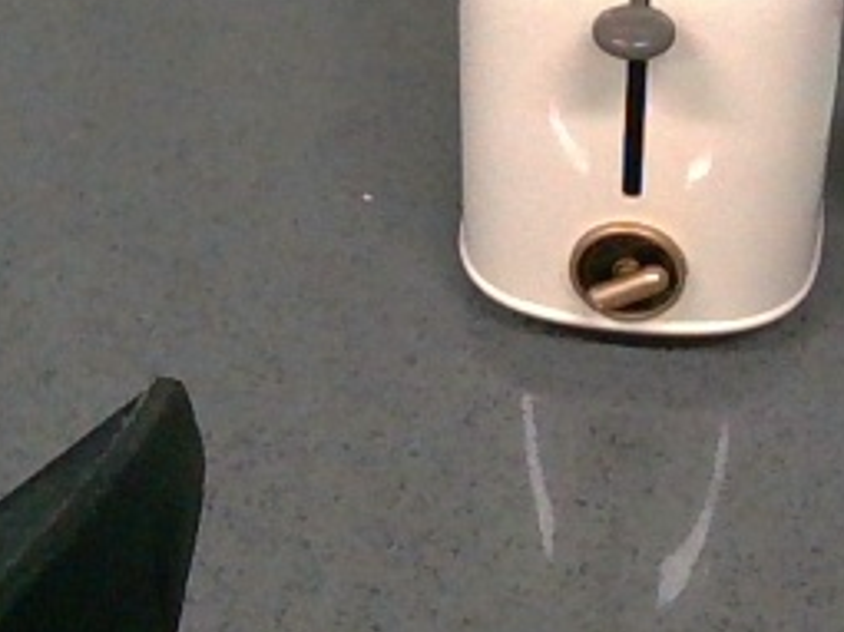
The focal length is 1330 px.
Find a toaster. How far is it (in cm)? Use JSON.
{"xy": [653, 14], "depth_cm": 38.7}
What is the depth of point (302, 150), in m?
0.588
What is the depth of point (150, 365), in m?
0.465
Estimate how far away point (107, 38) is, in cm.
68.3
